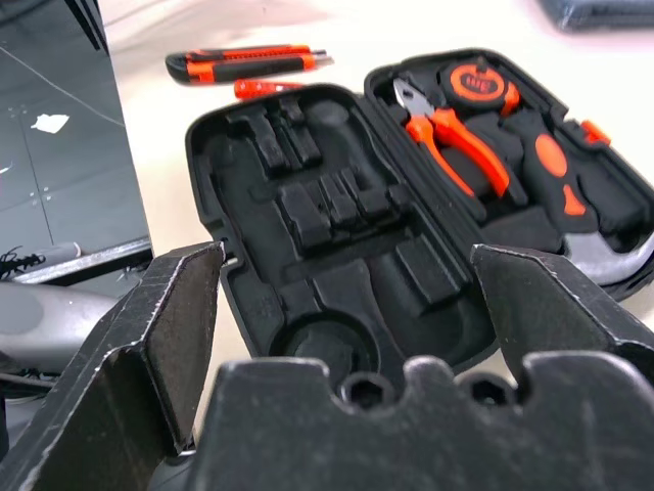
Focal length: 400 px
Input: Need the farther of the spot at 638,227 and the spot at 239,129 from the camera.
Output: The spot at 239,129
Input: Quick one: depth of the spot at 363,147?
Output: Approximately 305mm
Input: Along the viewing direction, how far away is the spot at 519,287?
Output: Approximately 81mm
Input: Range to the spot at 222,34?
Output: Approximately 435mm
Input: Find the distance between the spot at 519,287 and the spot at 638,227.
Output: Approximately 254mm
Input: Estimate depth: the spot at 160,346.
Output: Approximately 61mm
